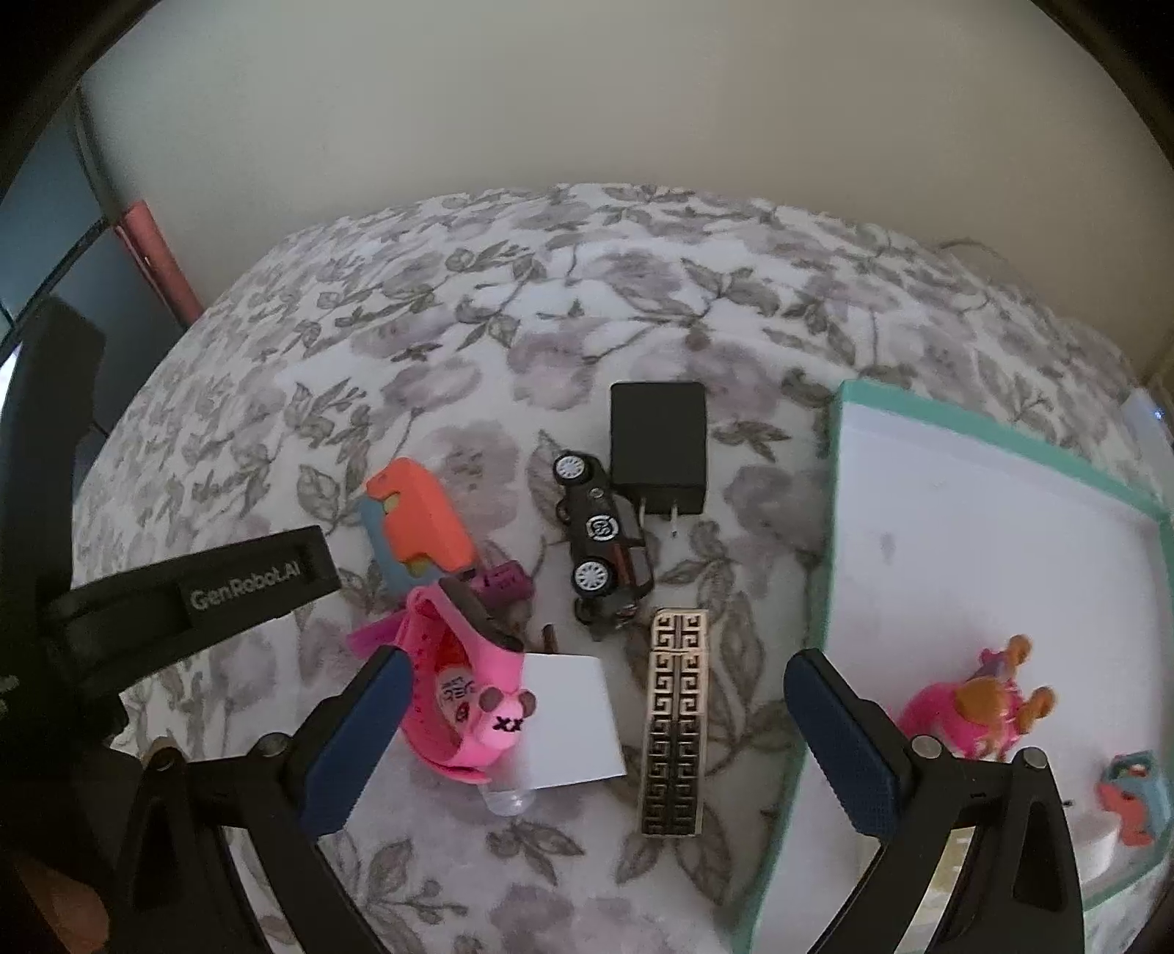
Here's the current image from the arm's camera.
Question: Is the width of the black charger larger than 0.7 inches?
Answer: Yes.

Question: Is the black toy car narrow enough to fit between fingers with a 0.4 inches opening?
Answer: No.

